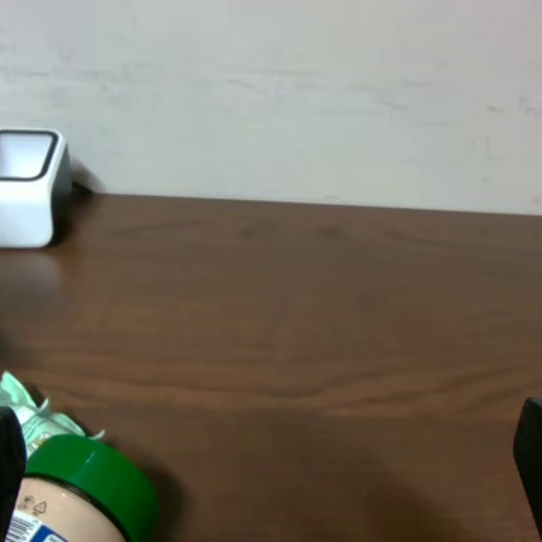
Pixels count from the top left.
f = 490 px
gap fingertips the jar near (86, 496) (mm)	135
